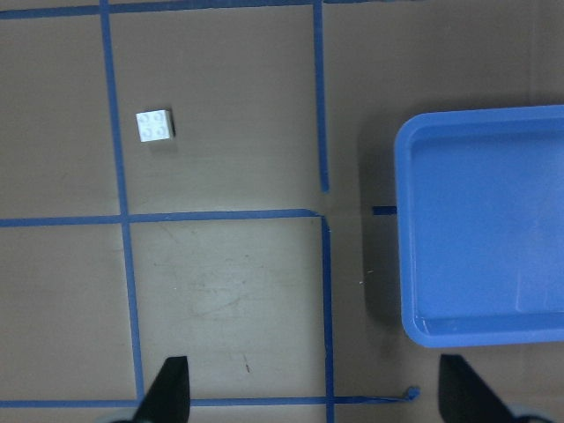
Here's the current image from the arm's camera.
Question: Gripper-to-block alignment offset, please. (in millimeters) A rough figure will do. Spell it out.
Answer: Left: one hundred sixty-four millimetres / up: one hundred twenty-four millimetres

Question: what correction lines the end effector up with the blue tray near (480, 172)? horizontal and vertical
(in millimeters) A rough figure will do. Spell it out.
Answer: Right: two hundred thirteen millimetres / up: sixty-nine millimetres

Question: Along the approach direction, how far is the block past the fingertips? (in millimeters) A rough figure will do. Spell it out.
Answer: Three hundred twenty-two millimetres

